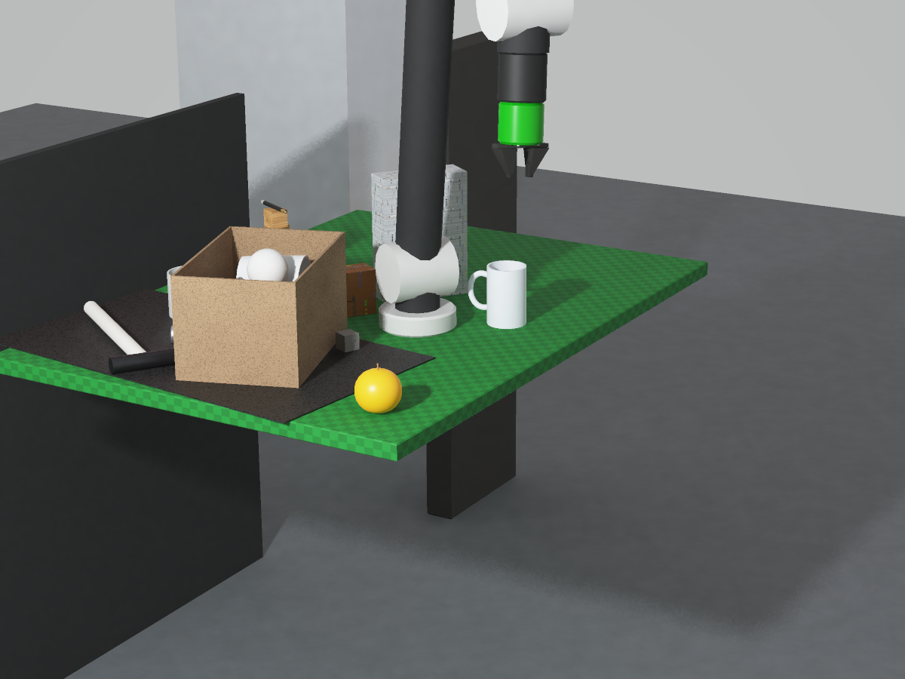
**Question:** Report the depth difference of the surface at (366, 195) with respect to the mug at (503, 293). Use feet. A rough figure will do. Leave out the unit.
**Answer:** 7

**Question:** Report the depth difference of the surface at (885, 675) with respect to the ball at (267, 265). Use feet. A rough figure will do. Leave out the unit.
**Answer:** 3

**Question:** Tell me the distance from the viewpoint to the block at (347, 340). Use feet. A rough figure will do. Leave out the unit.
**Answer:** 11

**Question:** How far away from the viewer does the surface at (423, 207) sit? Use feet. A rough figure will do. Leave out the unit.
**Answer:** 11

**Question:** Depth to the surface at (418, 199), please. Use feet. A rough figure will do. Leave out the unit.
**Answer:** 11

**Question:** Along the viewing direction, how far away is the surface at (19, 596)? Use feet. A rough figure will do. Leave out the unit.
**Answer:** 13

**Question:** Please tell me the depth of the surface at (91, 308) as seen from the camera. Use feet. A rough figure will do. Leave out the unit.
**Answer:** 11

